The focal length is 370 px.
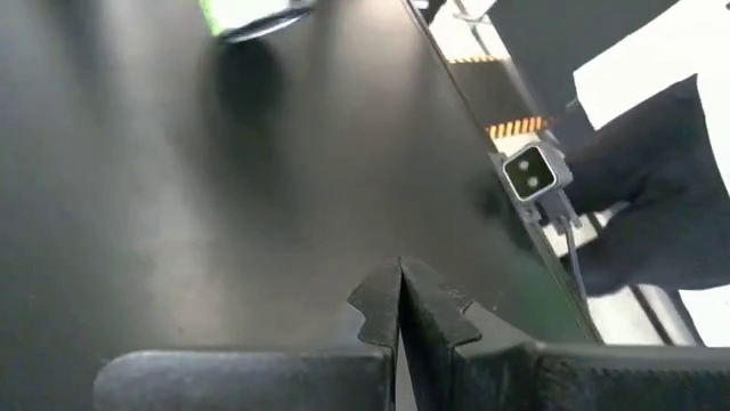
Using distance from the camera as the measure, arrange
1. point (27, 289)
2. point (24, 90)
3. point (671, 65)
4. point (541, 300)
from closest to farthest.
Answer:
point (27, 289)
point (24, 90)
point (541, 300)
point (671, 65)

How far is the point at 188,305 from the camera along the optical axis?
217 mm

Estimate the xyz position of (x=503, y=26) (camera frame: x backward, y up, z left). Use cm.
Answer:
(-223.4, 110.9, -83.0)

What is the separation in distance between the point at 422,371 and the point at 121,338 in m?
0.191

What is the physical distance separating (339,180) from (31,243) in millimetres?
193

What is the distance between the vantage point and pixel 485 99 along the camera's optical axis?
198.1 cm

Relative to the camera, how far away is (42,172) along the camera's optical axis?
0.712 ft

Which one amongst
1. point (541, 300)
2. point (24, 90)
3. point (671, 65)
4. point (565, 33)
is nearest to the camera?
point (24, 90)

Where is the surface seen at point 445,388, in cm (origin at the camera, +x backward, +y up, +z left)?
(-6.4, -3.1, -1.4)

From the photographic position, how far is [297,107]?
1.029ft

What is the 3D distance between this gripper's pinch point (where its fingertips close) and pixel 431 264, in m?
0.195

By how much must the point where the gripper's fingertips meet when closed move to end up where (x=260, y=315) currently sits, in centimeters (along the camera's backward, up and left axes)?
(-12.1, -4.8, 7.7)

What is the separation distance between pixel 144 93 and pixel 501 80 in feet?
7.187

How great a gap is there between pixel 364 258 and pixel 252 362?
24.4 centimetres

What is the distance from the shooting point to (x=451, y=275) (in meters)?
0.301

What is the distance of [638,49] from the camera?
162.6 centimetres

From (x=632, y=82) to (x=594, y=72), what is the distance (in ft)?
0.622

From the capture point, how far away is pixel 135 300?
0.682 ft

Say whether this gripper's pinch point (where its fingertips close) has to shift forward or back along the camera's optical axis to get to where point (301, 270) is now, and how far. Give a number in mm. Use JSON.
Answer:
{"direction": "forward", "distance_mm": 144}

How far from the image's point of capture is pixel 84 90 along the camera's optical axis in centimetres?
24.8

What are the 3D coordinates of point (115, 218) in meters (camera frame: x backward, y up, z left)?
(-0.222, -0.006, 0.153)

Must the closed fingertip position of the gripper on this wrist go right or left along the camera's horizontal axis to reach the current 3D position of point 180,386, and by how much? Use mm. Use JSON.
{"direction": "left", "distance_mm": 27}

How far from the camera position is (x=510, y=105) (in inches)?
80.83

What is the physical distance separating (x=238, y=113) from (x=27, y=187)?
138 mm

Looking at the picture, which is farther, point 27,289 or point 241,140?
point 241,140

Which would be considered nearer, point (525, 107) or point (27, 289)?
point (27, 289)

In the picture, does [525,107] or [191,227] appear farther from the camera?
[525,107]
